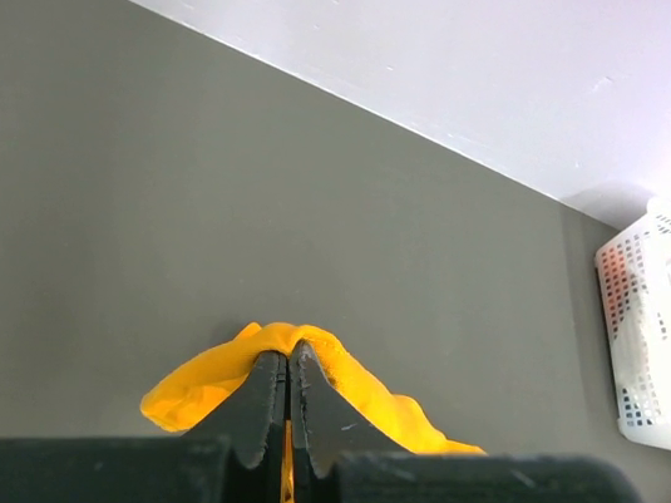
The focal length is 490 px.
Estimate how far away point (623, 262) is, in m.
0.67
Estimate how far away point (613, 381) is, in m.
0.66
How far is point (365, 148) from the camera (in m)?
0.57
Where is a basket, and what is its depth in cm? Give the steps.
Pixel: (637, 265)
Edges: (637, 221), (637, 442)
Span in the image = 442 − 221 = 221 px
True span ≈ 29.5 cm
Distance = focal length × true span ÷ span in the image = 490 × 29.5 ÷ 221 = 65.4 cm
